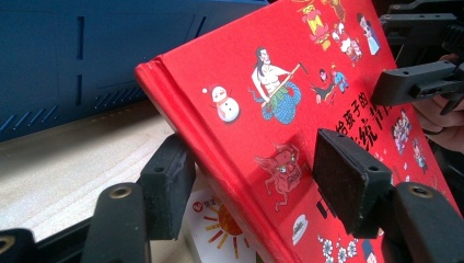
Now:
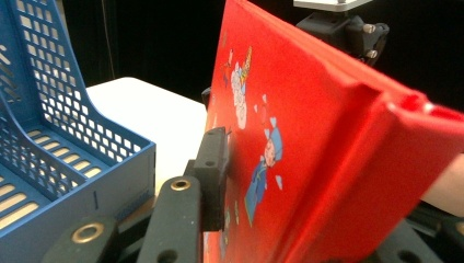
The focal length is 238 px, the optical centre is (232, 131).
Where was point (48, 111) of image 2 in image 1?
out of view
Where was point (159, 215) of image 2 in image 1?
on the gripper
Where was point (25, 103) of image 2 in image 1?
out of view
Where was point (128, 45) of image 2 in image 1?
out of view
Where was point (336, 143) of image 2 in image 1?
moved
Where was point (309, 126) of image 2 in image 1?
moved
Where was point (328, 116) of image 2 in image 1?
moved
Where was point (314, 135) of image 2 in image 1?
moved
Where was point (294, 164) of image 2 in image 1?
moved
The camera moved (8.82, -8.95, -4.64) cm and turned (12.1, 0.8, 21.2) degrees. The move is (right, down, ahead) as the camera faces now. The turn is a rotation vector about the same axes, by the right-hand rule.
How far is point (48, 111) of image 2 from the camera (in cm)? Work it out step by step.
In image 1: out of view, so can't triangulate
Depth ≈ 37.7 cm
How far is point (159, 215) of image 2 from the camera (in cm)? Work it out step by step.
In image 1: it moves with the camera, so can't triangulate
Depth ≈ 6.3 cm
